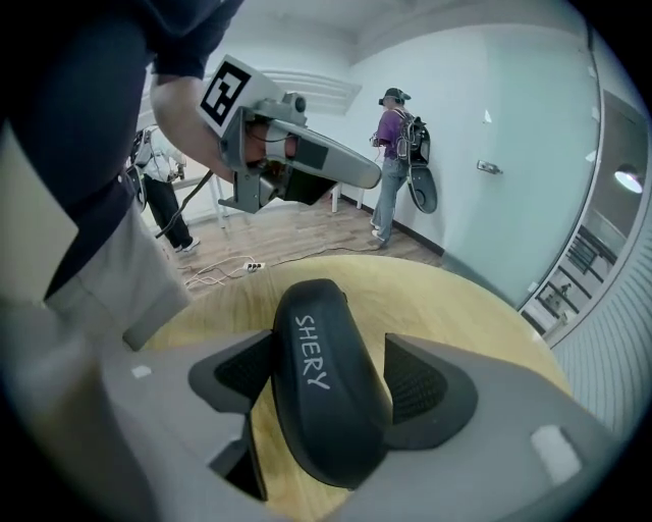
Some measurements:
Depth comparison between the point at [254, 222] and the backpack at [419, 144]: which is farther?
The point at [254, 222].
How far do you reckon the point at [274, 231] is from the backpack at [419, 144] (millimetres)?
Approximately 1812 mm.
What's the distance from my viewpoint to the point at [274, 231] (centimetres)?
Approximately 187.0 cm.
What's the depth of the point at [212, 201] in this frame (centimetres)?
Approximately 215.3 cm.
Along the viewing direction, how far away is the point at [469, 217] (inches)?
Approximately 43.5 in.
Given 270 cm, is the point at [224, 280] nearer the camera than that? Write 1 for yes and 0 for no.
1
